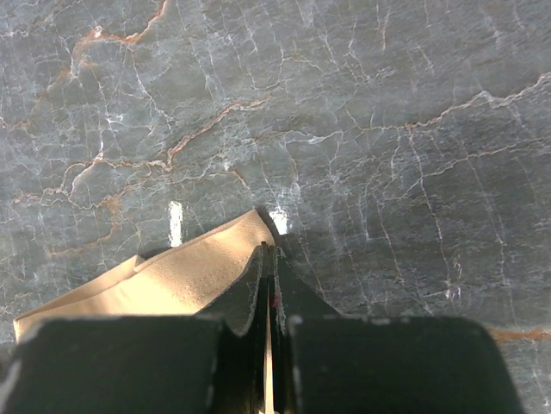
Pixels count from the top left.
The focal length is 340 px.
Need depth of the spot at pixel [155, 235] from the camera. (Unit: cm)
Roughly 18.0 centimetres.
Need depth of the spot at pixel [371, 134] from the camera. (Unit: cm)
Roughly 13.2 centimetres.
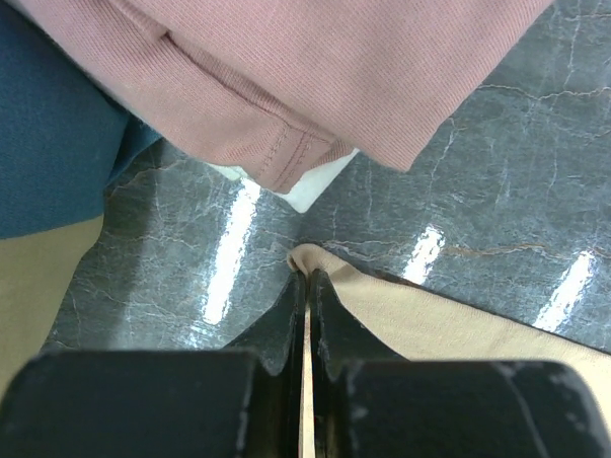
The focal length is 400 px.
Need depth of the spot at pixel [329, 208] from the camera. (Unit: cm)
Roughly 14.6 centimetres.
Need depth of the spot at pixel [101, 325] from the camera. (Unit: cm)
Roughly 16.7 centimetres.
